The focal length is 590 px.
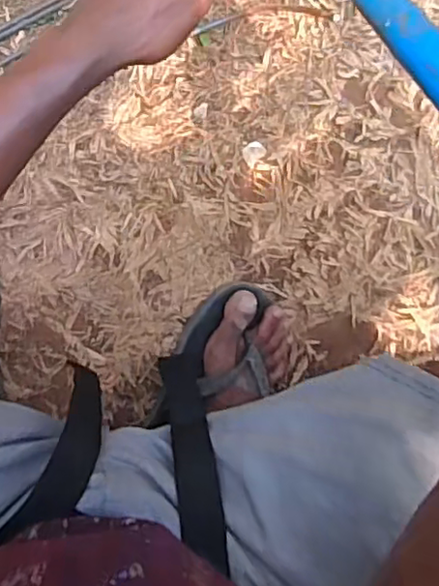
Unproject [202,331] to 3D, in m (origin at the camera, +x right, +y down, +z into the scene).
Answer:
(-0.023, 0.035, 0.709)

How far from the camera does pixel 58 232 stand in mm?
666

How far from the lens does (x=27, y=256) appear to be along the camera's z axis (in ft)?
2.196

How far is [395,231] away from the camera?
0.729 m

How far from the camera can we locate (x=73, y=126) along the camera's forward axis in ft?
2.140

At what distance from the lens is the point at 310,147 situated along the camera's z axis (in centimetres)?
68.3

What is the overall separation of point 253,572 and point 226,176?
377 millimetres

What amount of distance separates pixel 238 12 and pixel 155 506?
1.672 feet

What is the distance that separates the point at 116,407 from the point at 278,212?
29.8 centimetres

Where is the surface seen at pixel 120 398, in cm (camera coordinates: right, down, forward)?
(-12.1, 11.6, 74.3)

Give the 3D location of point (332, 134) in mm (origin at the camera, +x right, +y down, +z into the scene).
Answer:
(127, -183, 683)

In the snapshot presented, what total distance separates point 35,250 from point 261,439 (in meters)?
0.329

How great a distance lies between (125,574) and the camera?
34.2 centimetres

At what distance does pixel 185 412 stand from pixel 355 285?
0.272m

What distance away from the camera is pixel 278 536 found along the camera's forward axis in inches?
18.39

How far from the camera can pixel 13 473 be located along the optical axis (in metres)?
0.472

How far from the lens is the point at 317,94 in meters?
0.669
